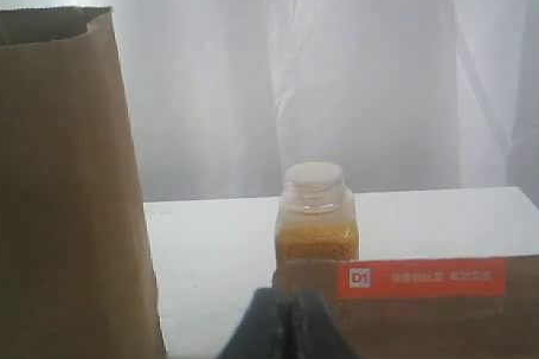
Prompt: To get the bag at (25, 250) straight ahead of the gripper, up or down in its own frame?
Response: down

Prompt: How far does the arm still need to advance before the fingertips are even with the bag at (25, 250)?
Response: 11.8 cm

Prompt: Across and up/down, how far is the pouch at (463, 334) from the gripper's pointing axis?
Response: 7.1 cm right, 6.6 cm down

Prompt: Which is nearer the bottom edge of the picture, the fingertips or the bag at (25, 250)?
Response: the fingertips

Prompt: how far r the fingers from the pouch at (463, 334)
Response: 13.3 cm

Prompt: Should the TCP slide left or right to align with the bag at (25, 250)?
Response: left

